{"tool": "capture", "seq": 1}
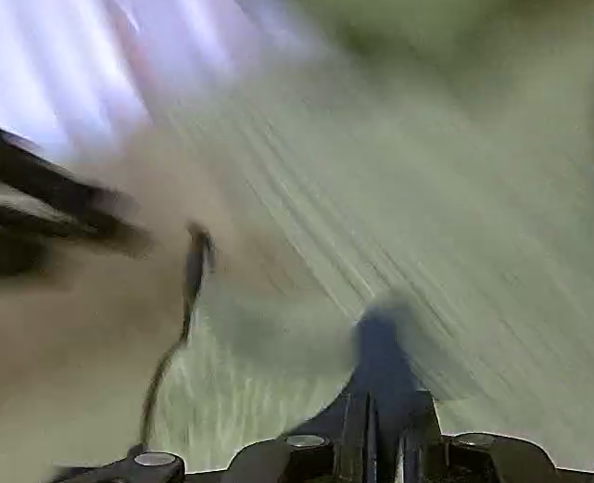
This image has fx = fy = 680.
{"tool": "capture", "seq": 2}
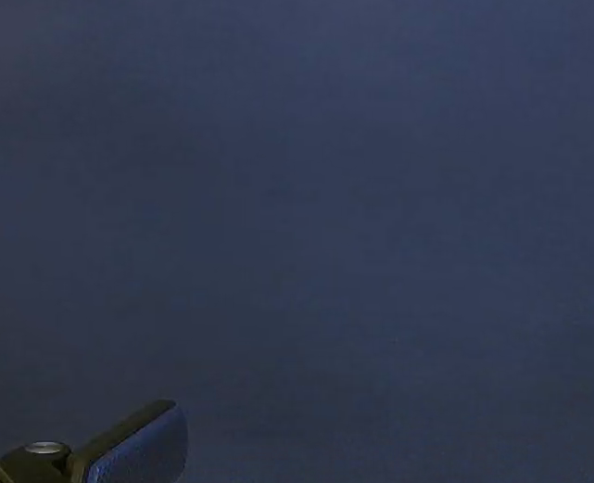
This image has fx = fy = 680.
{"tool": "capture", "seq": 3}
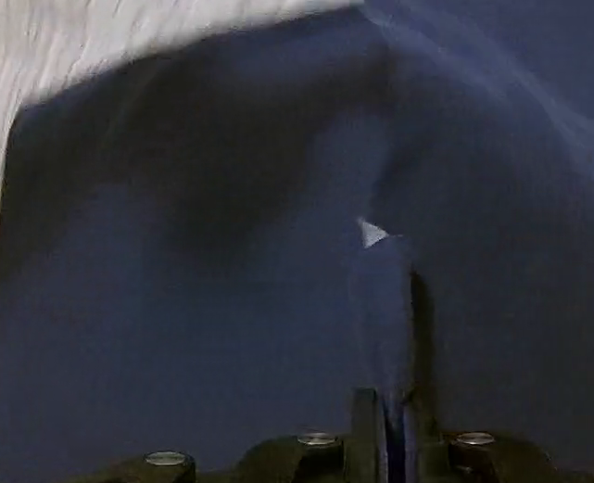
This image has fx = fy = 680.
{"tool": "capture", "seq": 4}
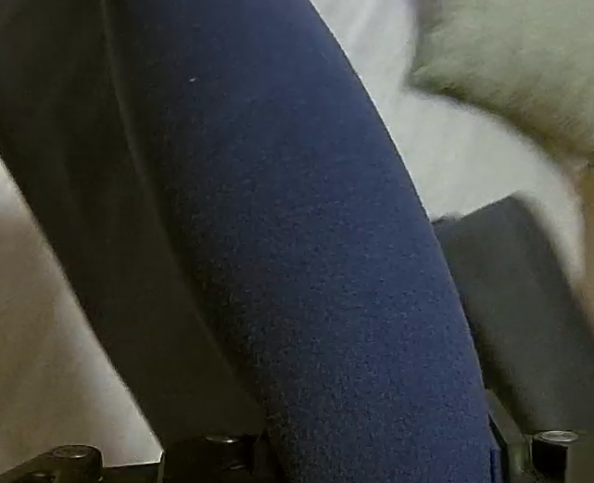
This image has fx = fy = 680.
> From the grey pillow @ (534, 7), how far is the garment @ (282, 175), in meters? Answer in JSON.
{"answer_m": 0.871}
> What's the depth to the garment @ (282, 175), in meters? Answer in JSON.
{"answer_m": 0.110}
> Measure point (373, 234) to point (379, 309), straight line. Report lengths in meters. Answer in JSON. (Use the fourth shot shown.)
{"answer_m": 0.012}
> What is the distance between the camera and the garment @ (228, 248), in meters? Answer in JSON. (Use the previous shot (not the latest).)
{"answer_m": 0.383}
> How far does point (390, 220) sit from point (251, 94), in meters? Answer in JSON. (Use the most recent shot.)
{"answer_m": 0.032}
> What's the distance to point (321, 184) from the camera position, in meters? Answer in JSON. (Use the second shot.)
{"answer_m": 0.367}
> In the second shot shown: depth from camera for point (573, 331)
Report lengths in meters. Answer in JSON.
{"answer_m": 0.324}
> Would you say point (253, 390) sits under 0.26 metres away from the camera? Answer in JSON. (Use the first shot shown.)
{"answer": false}
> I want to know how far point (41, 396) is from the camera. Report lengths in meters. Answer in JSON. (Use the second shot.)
{"answer_m": 0.340}
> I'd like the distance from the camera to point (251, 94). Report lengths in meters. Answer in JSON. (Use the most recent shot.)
{"answer_m": 0.115}
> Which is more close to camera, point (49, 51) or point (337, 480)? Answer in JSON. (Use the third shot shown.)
{"answer": "point (337, 480)"}
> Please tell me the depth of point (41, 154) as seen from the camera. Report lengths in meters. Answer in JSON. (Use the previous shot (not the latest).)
{"answer_m": 0.502}
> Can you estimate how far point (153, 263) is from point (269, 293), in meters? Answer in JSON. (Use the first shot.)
{"answer_m": 0.118}
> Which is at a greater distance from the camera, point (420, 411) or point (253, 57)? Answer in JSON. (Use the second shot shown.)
{"answer": "point (253, 57)"}
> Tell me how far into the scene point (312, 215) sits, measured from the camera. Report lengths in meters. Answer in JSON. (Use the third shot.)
{"answer_m": 0.366}
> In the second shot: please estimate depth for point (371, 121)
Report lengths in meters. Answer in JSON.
{"answer_m": 0.381}
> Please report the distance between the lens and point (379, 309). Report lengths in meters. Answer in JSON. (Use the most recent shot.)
{"answer_m": 0.103}
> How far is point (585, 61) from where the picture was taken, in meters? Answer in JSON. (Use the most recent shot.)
{"answer_m": 0.892}
